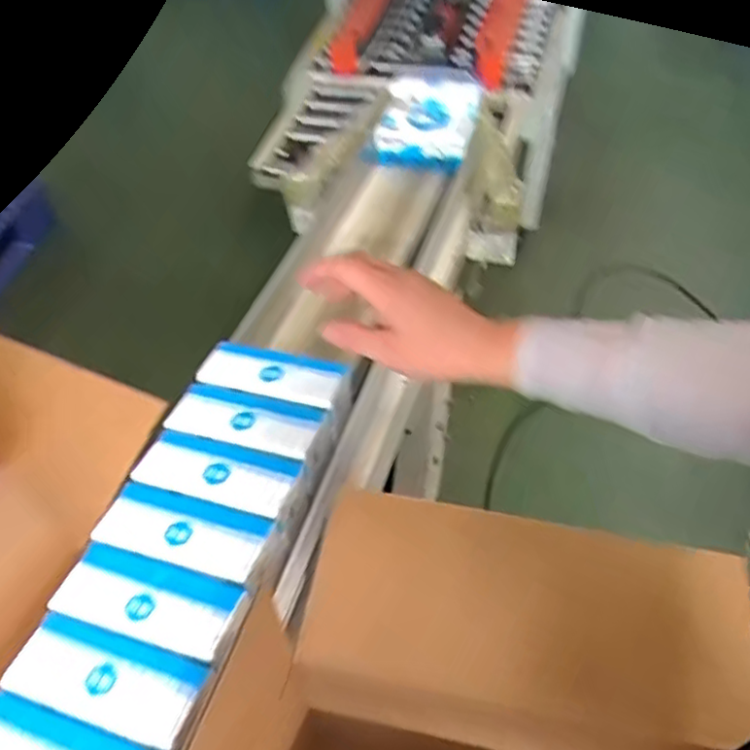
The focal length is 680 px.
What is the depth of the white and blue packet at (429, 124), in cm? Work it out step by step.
Opposite edges: (361, 158), (481, 88)
Real size: about 20.3 cm
Size in pixels = sqrt((481 - 361)^2 + (158 - 88)^2) = 139 px
Depth = focal length * real size / size in pixels = 680 * 20.3 / 139 = 99.3 cm
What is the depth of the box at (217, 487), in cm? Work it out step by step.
Opposite edges: (143, 454), (304, 507)
Real size: about 15.0 cm
Size in pixels = sqrt((304 - 143)^2 + (507 - 454)^2) = 169 px
Depth = focal length * real size / size in pixels = 680 * 15.0 / 169 = 60.4 cm
